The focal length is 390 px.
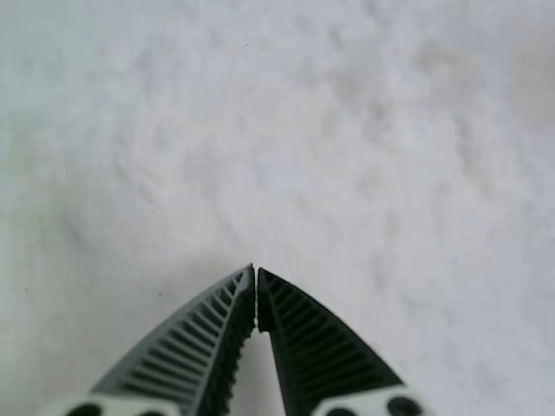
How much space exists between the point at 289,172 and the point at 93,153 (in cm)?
7.1

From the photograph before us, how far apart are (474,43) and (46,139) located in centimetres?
15.0

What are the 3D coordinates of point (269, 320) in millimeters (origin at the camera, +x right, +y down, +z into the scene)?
(0, 32, 107)

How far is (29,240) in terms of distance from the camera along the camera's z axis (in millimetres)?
142

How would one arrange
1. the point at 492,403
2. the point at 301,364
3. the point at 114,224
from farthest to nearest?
the point at 114,224, the point at 492,403, the point at 301,364

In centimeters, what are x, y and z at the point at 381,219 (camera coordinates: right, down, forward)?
(3.5, 0.5, 12.3)

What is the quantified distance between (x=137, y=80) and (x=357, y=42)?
0.08m

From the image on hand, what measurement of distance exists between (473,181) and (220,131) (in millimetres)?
82

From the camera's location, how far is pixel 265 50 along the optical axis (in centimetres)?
13.5

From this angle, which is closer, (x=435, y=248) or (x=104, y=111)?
(x=435, y=248)

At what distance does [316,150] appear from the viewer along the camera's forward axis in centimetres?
12.8

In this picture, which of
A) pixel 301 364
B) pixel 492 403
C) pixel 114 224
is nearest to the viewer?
pixel 301 364

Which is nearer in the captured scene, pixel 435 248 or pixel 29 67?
pixel 435 248

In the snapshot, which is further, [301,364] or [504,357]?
[504,357]

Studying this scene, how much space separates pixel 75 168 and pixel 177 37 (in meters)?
0.06

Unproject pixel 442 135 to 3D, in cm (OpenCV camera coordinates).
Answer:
(5.4, -2.1, 12.3)

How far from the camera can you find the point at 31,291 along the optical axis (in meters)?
0.14

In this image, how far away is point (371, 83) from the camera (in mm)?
128

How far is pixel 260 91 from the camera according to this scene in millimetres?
134

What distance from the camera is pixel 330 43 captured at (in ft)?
0.43

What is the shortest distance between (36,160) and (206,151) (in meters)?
0.07

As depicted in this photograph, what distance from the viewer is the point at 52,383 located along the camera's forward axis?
0.13 metres

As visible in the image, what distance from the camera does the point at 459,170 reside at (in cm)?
12.1
